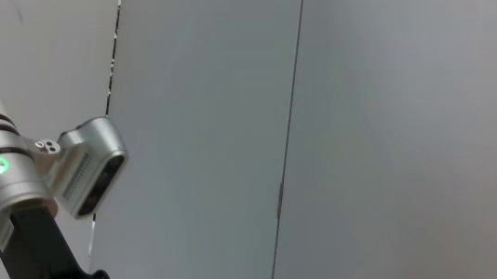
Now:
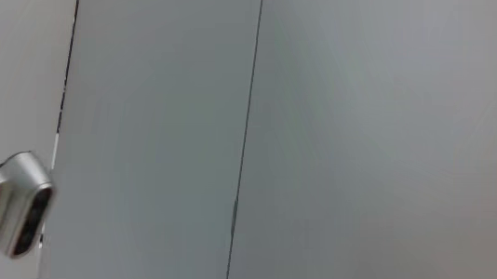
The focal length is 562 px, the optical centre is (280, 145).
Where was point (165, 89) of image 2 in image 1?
[209, 68]
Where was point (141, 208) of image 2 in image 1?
[189, 188]
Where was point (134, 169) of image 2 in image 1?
[181, 149]
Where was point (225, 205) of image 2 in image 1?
[271, 185]
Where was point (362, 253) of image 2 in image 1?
[413, 234]
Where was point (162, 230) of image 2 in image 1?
[209, 209]
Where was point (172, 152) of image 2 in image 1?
[218, 131]
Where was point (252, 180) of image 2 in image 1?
[298, 160]
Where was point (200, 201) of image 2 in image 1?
[246, 181]
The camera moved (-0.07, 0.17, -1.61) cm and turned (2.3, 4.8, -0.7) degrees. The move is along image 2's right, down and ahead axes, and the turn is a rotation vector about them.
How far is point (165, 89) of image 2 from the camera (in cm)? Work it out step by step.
Match in image 1: (209, 68)
Lens distortion: small
Corrected for the turn = (209, 68) rotated by (-2.3, -4.8, 0.7) degrees = (162, 89)
Parallax in x = 162 - 165 = -3 px, too small to triangulate
Depth ≈ 89.5 cm
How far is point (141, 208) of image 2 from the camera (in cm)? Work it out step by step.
Match in image 1: (189, 188)
Lens distortion: small
Corrected for the turn = (189, 188) rotated by (-2.3, -4.8, 0.7) degrees = (139, 210)
Parallax in x = 139 - 141 = -2 px, too small to triangulate
Depth ≈ 87.9 cm
